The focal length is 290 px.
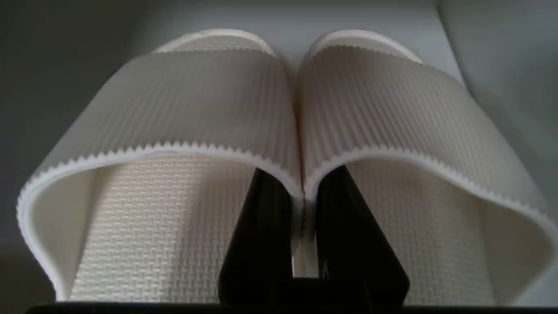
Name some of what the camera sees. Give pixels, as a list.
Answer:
- white slippers [296,130]

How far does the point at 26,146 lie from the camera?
18.1 cm
